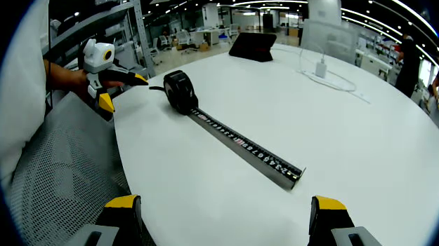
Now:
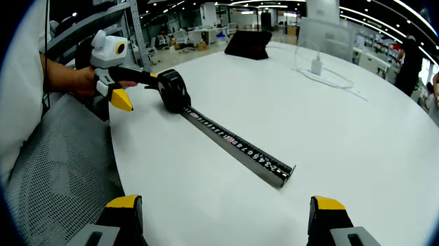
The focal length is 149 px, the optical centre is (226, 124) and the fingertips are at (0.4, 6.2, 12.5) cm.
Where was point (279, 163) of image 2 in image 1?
[289, 165]
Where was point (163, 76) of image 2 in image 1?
[170, 77]
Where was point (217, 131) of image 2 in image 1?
[226, 133]
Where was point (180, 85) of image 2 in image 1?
[188, 86]
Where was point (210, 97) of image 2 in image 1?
[217, 98]
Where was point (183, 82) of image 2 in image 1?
[191, 83]
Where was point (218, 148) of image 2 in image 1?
[227, 150]
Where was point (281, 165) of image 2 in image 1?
[291, 167]
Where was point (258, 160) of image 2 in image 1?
[269, 163]
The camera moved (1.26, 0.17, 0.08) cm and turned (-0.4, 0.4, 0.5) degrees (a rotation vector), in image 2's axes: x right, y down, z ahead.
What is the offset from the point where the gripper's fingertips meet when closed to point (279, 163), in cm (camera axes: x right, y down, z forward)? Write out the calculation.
In image 1: (289, 165)
Lens distortion: small
Without the rotation = (289, 165) rotated by (0.4, -0.4, -0.5) degrees = (288, 163)
Parallax in x = 288 − 279 = 9 px, too small to triangulate
Depth by eye ≈ 16.9 cm
Right of the camera ≈ 6.5 cm
Down from the camera ≈ 4.8 cm
Offset = (right, down, depth) − fingertips = (6.5, 4.8, 16.9) − (0.4, 6.2, 12.5) = (6.1, -1.4, 4.4) cm
Would closing now pinch that exact spot? no
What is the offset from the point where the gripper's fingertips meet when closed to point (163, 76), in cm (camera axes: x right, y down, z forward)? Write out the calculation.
In image 1: (170, 77)
Lens distortion: small
Without the rotation = (170, 77) rotated by (0.4, -0.4, -0.5) degrees = (168, 76)
Parallax in x = 168 − 163 = 5 px, too small to triangulate
Depth by eye ≈ 27.3 cm
Right of the camera ≈ -12.8 cm
Down from the camera ≈ -9.7 cm
Offset = (right, down, depth) − fingertips = (-12.8, -9.7, 27.3) − (0.4, 6.2, 12.5) = (-13.2, -15.9, 14.8) cm
Would closing now pinch that exact spot? no
